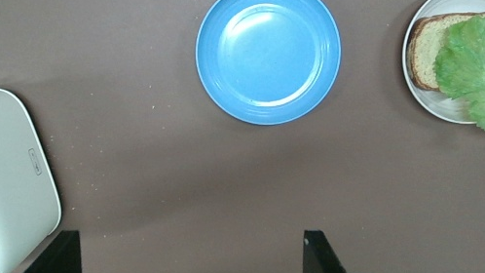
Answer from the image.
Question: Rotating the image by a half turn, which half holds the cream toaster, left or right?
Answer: right

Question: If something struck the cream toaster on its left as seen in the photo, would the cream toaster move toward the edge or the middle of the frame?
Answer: the middle

